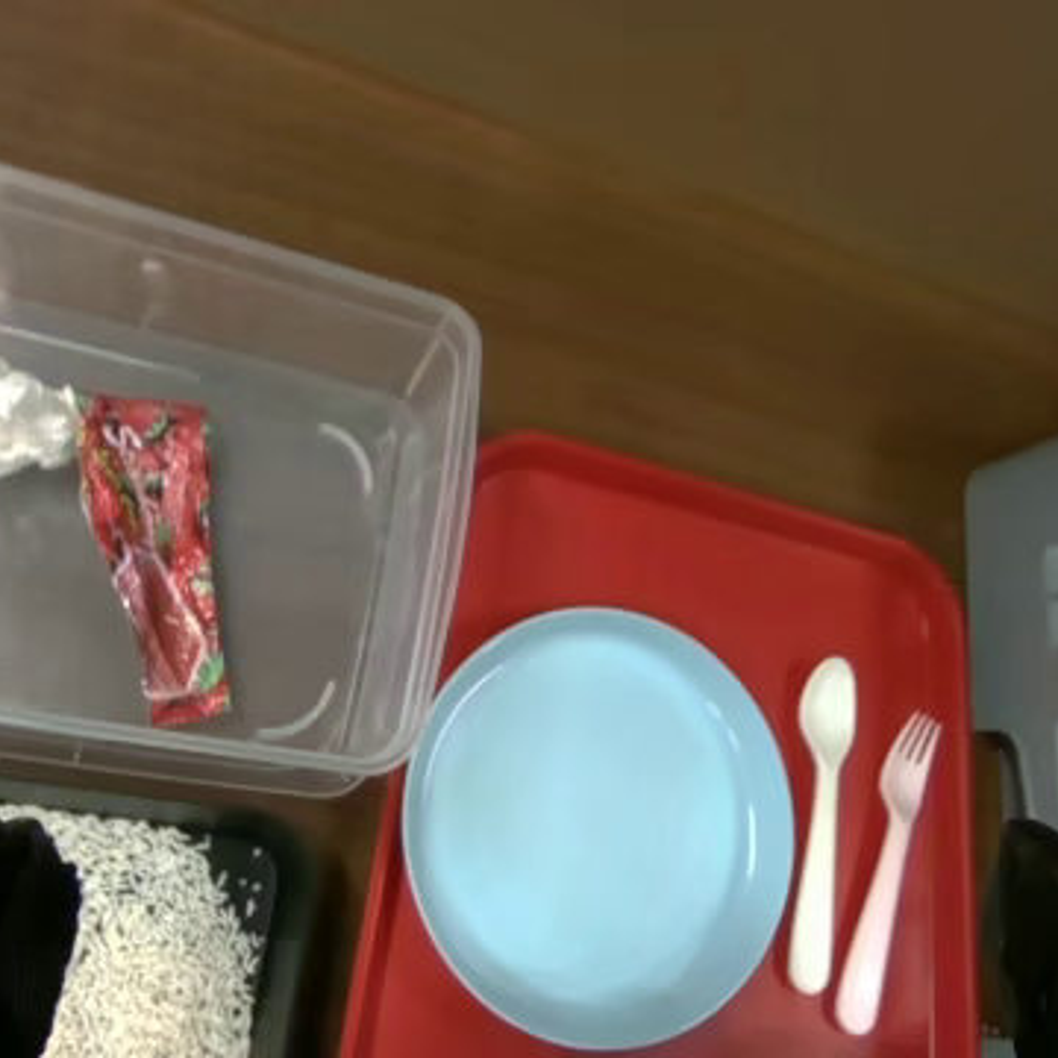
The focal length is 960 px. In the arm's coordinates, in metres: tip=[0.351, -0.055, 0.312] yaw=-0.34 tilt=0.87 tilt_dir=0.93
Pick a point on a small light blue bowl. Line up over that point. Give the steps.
Small light blue bowl: at (598, 792)
Spot straight below the gripper: (265, 885)
Offset right in the image ≈ 0.143 m
Offset up in the image ≈ 0.041 m
Image right, in the arm's axes = (cos(yaw), sin(yaw)) = (cos(-0.34), sin(-0.34)) = (0.943, -0.333)
Image up, in the arm's axes = (-sin(yaw), cos(yaw)) = (0.333, 0.943)
Move = offset right · image right + offset up · image up = 0.143 · (0.943, -0.333) + 0.041 · (0.333, 0.943) = (0.149, -0.009) m
Target = tip + move = (0.351, -0.055) + (0.149, -0.009) = (0.500, -0.064) m
Length of the move = √(0.149² + (-0.009)²) = 0.149 m
Lined up to begin with (within 0.02 m)? 0.149 ≥ 0.02, so no
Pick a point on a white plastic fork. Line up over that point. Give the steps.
White plastic fork: at (912, 753)
Spot straight below the gripper: (265, 885)
Offset right in the image ≈ 0.316 m
Offset up in the image ≈ 0.065 m
Image right, in the arm's axes = (cos(yaw), sin(yaw)) = (cos(-0.34), sin(-0.34)) = (0.943, -0.333)
Image up, in the arm's axes = (-sin(yaw), cos(yaw)) = (0.333, 0.943)
Move = offset right · image right + offset up · image up = 0.316 · (0.943, -0.333) + 0.065 · (0.333, 0.943) = (0.320, -0.044) m
Target = tip + move = (0.351, -0.055) + (0.320, -0.044) = (0.671, -0.099) m
Length of the move = √(0.320² + (-0.044)²) = 0.323 m
Lined up to begin with (within 0.02 m)? 0.323 ≥ 0.02, so no
